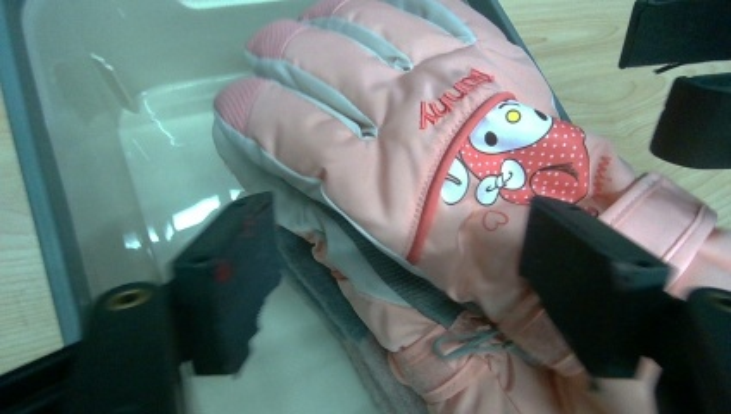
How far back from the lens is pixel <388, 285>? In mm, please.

123 mm.

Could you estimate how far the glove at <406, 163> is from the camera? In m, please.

0.106 m.

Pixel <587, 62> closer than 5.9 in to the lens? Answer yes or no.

No.

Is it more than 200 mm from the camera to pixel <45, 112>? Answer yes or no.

No.

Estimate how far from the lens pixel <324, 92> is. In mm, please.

118 mm.

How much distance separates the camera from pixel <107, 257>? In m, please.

0.127 m.

